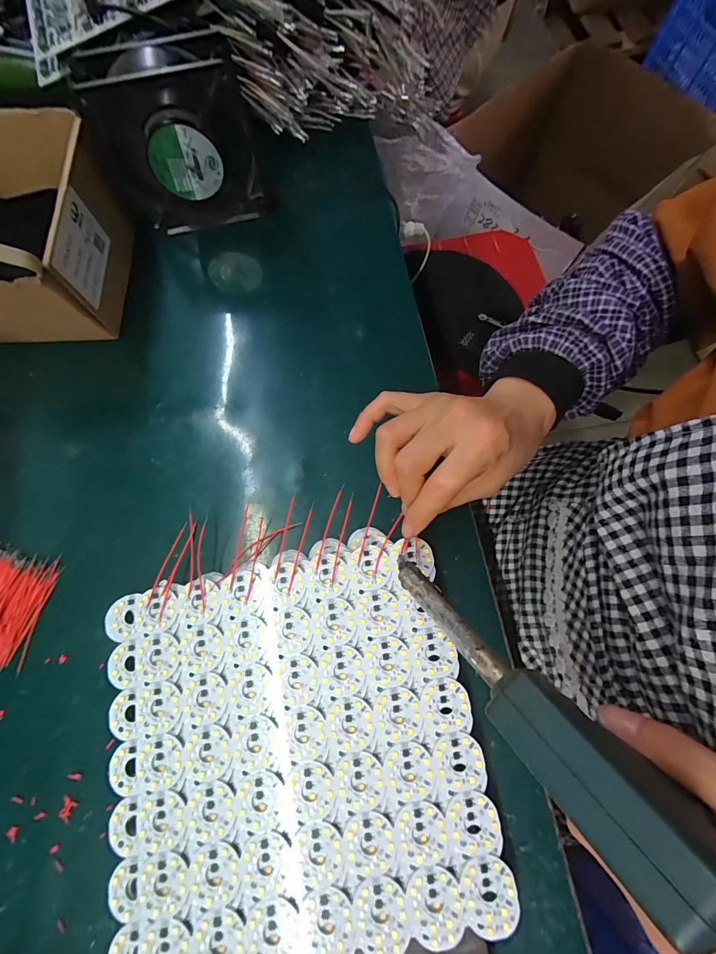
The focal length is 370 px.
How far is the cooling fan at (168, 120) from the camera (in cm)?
32.9
